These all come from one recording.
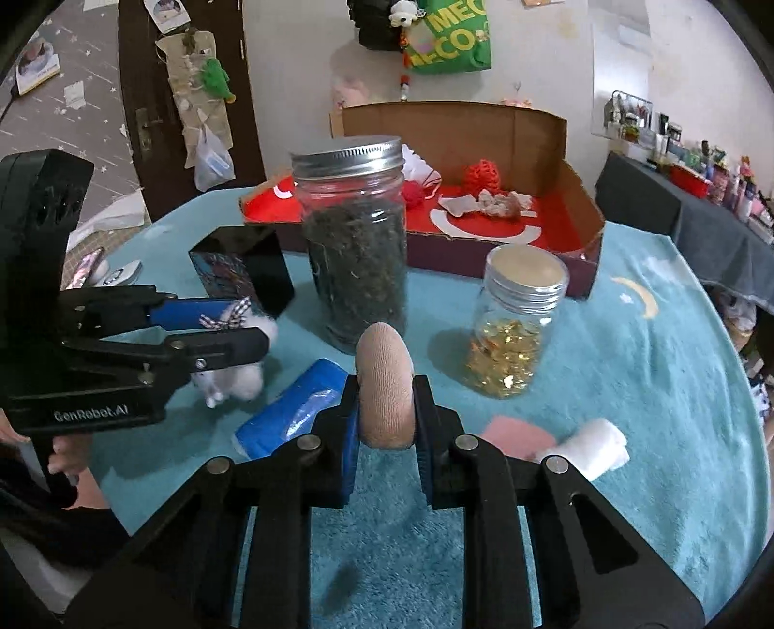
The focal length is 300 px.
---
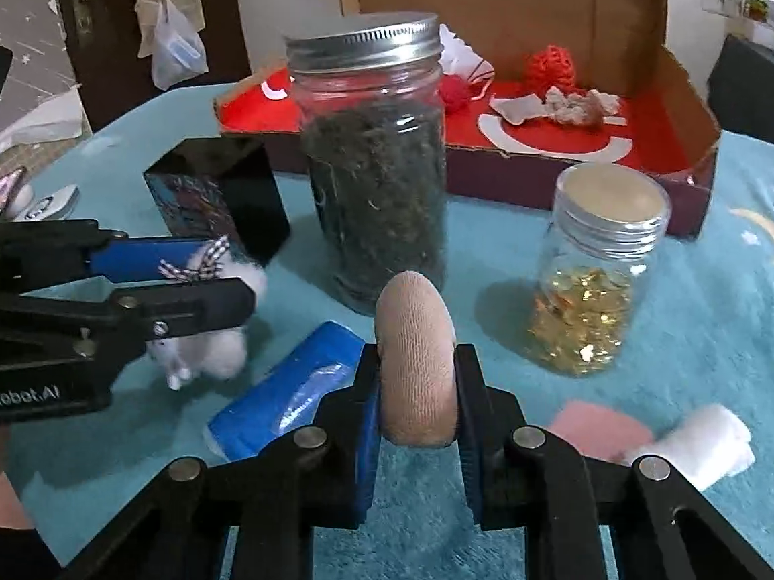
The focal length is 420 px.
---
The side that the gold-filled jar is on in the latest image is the right.
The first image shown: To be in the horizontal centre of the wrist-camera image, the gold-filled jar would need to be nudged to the left.
